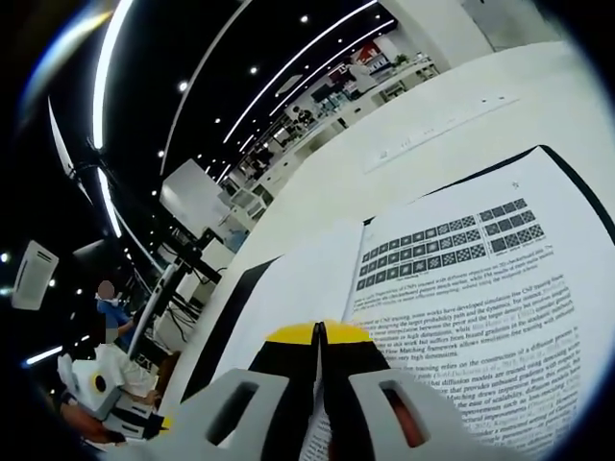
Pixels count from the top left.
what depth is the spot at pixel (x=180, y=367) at ~31.1 cm
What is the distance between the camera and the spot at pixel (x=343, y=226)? ~23.7 cm
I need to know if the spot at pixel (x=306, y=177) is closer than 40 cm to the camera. no
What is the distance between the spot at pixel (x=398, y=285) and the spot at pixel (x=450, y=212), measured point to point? ~6.7 cm
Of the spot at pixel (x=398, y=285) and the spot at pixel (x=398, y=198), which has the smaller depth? the spot at pixel (x=398, y=285)
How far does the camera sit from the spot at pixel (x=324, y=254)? ~22.1 cm
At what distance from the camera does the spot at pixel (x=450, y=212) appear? ~12.6 cm
